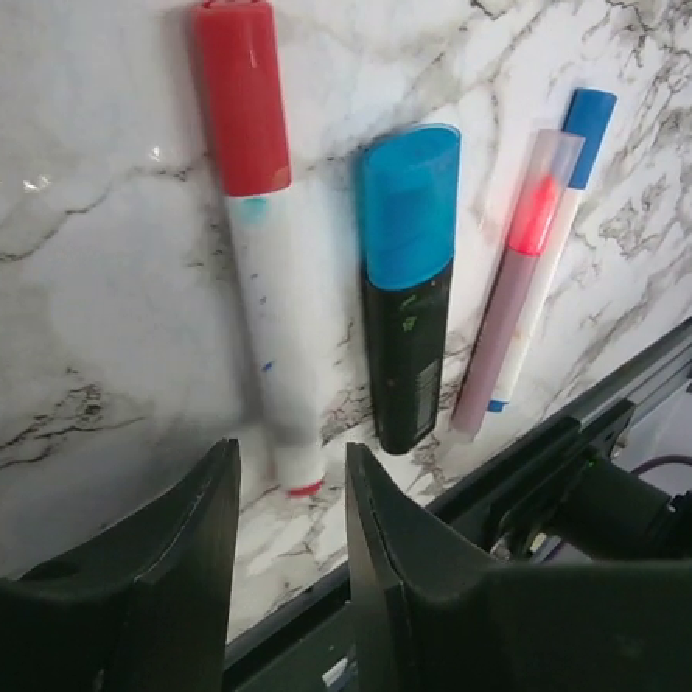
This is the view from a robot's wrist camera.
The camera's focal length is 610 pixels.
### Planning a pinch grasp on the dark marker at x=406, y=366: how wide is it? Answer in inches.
I'd put it at 1.0in.

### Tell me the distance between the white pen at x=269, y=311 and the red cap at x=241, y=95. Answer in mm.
Roughly 46mm in a straight line.

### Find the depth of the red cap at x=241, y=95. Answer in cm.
The red cap at x=241, y=95 sits about 10.2cm away.

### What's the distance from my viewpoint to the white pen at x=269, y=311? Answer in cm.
Approximately 13.4cm.

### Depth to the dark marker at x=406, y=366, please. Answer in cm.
Roughly 17.4cm from the viewpoint.

